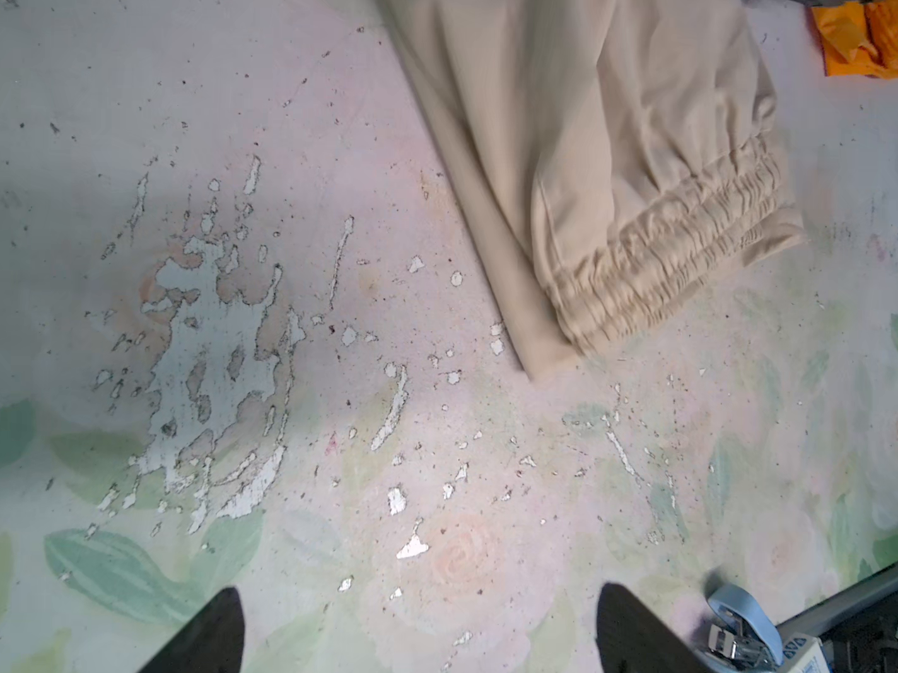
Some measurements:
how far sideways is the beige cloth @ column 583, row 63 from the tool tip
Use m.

0.078 m right

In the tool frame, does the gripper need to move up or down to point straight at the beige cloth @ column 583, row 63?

up

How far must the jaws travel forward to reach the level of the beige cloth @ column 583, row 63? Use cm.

16.7 cm

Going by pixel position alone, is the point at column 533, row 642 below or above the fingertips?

below

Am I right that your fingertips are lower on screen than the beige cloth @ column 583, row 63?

yes

